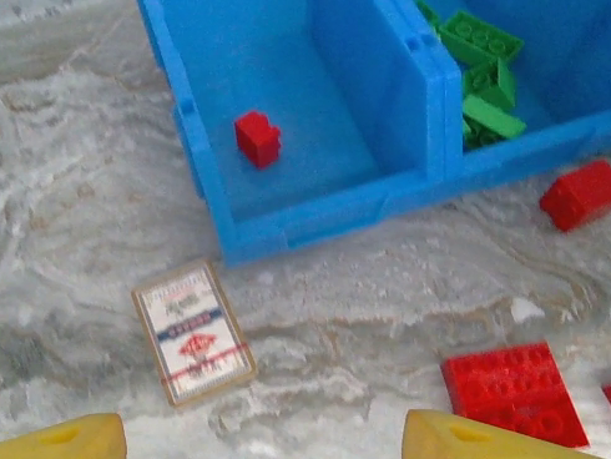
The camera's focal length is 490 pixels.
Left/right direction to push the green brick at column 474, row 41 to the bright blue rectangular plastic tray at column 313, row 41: left.
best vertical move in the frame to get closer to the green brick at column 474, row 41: up
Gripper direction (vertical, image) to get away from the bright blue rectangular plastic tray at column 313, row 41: down.
